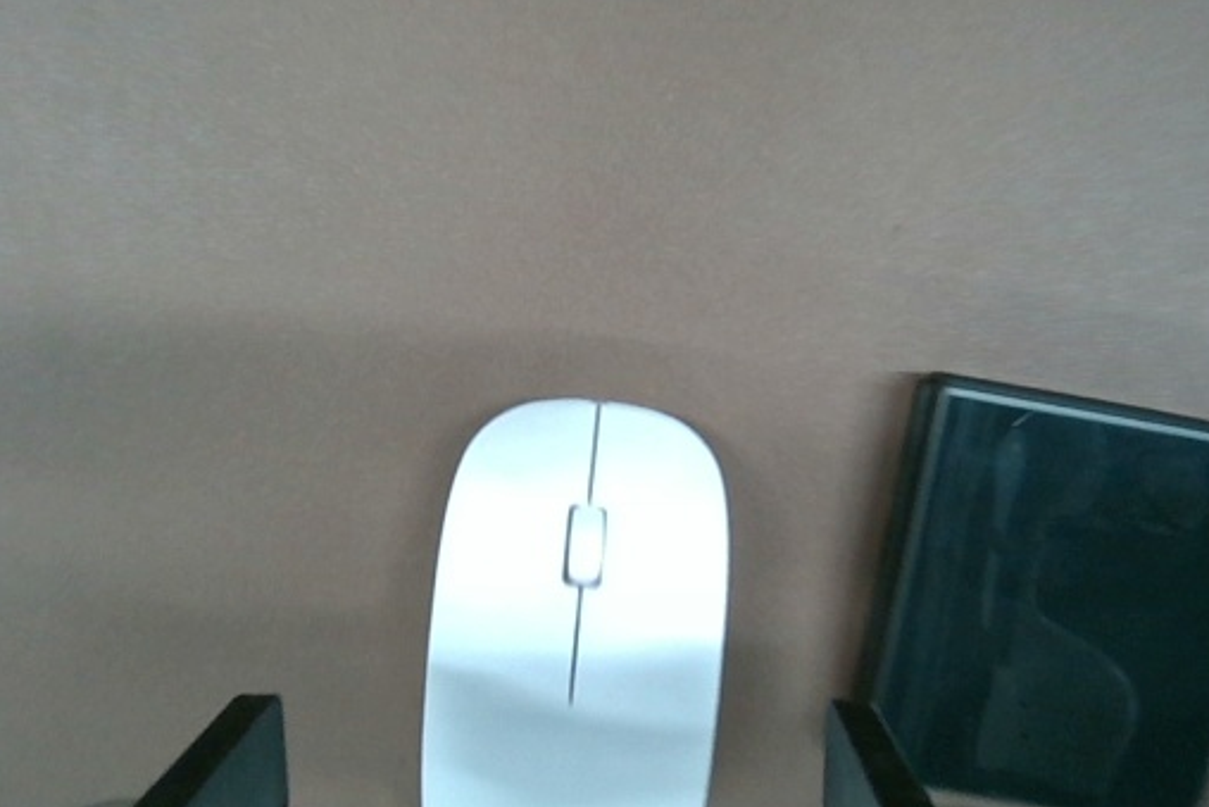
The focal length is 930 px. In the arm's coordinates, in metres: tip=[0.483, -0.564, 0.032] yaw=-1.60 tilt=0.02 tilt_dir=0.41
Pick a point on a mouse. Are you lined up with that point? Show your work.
Mouse: pixel (577, 658)
Going straight down, the gripper lands at: (562, 732)
Gap right in the image ≈ 0.004 m
Gap up in the image ≈ 0.015 m
Image right, in the arm's axes = (cos(yaw), sin(yaw)) = (cos(-1.60), sin(-1.60)) = (-0.029, -1.000)
Image up, in the arm's axes = (-sin(yaw), cos(yaw)) = (1.000, -0.029)
Move = gap right × image right + gap up × image up = 0.004 × (-0.029, -1.000) + 0.015 × (1.000, -0.029) = (0.015, -0.004) m
New position = tip + move = (0.483, -0.564) + (0.015, -0.004) = (0.498, -0.568) m
Distance to move = √(0.015² + (-0.004)²) = 0.016 m
Lined up (within 0.02 m)? 0.016 < 0.02, so yes
